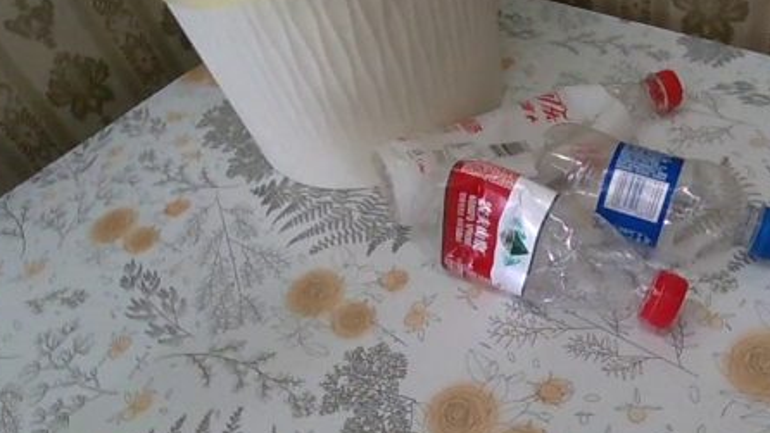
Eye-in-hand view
Please work out how wide the blue label is. In inches, please. -> 1.6 in
From where this photo was taken, how far away is the red cap near (669, 290)? In inches, please. -> 14.9 in
Report the depth value at the bottle near (672, 204). In inches, please. -> 15.7 in
At what distance from the camera does the blue label appear? In inches, please. -> 15.8 in
